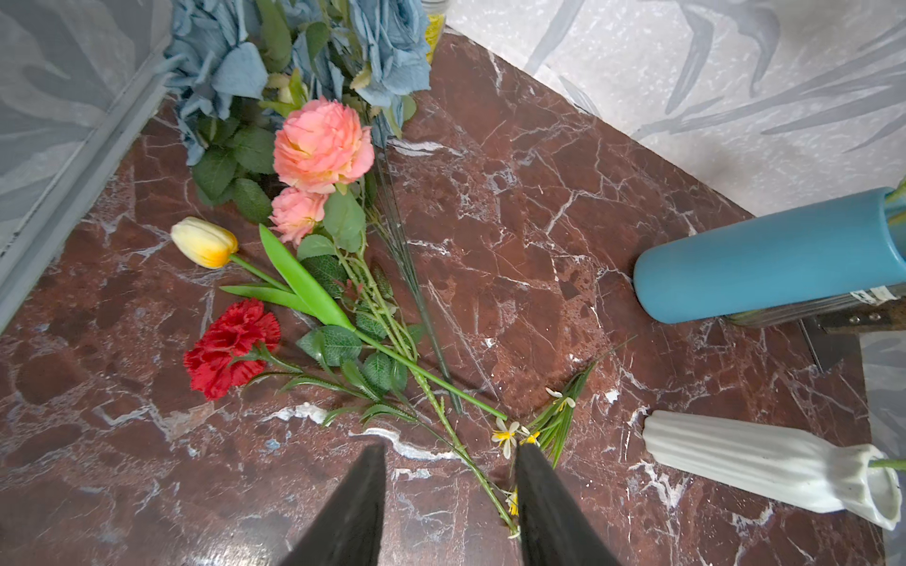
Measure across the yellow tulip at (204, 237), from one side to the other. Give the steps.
Actual span ≈ 3.3 cm
Edge pixels: (193, 262), (212, 223)
Apparent span = √((212 − 193)² + (262 − 223)²) = 43 px
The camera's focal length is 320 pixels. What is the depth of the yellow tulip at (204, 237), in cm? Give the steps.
Distance = focal length × actual span / apparent span = 320 × 3.3 / 43 = 24.6 cm
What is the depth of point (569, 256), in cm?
41.3
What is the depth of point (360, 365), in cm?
29.8
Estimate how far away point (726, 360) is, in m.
0.471
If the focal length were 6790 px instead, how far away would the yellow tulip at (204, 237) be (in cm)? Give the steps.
Distance = focal length × actual span / apparent span = 6790 × 3.3 / 43 = 521.1 cm
